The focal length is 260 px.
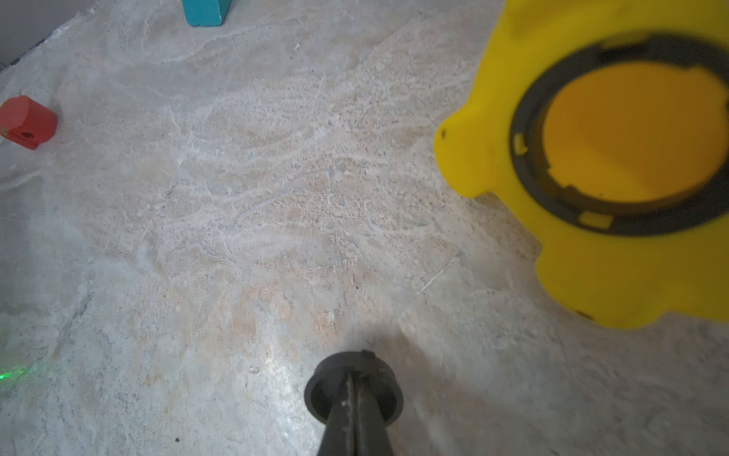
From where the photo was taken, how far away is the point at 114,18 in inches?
8.76

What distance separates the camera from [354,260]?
0.126 metres

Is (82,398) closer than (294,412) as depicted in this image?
No

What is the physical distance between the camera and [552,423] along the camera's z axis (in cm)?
9.6

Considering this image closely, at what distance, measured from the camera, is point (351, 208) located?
0.133 meters

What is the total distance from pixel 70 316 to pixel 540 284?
0.252 meters

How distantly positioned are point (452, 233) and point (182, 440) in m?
0.157

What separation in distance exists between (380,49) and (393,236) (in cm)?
11.2

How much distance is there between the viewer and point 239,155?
0.158m

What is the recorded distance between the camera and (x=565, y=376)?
0.323 ft

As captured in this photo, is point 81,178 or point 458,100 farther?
point 81,178

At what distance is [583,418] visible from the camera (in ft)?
0.310

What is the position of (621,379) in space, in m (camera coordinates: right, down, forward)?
(0.100, 0.048, 0.095)

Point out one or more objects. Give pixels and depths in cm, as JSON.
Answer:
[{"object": "black round plug", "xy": [323, 395], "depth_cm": 9.5}]

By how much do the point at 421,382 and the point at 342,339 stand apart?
0.037 m

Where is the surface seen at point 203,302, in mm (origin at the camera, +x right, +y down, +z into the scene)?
(-80, 30, 137)

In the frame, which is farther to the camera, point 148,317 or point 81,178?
point 81,178

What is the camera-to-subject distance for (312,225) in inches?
5.33
